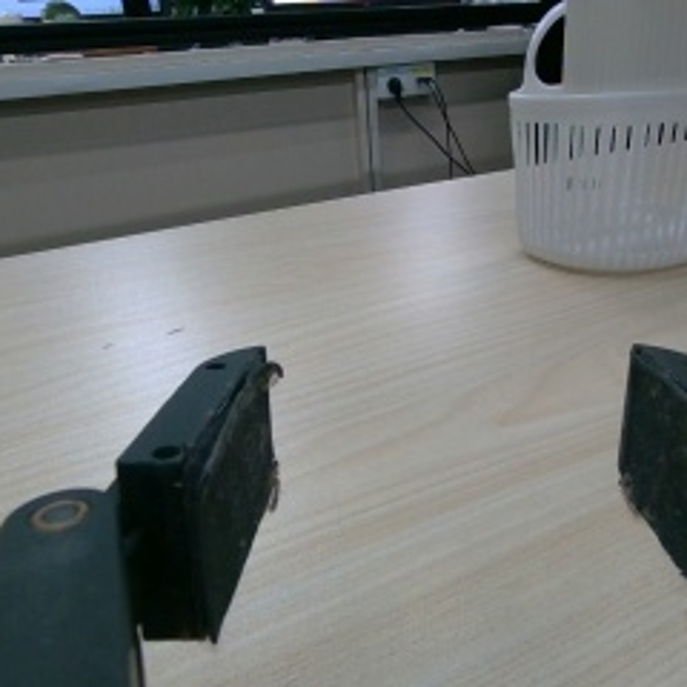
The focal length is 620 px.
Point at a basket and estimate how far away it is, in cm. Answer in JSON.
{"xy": [631, 158], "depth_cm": 31.8}
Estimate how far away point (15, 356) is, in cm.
30.2
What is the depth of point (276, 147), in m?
1.62
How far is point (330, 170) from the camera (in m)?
1.72
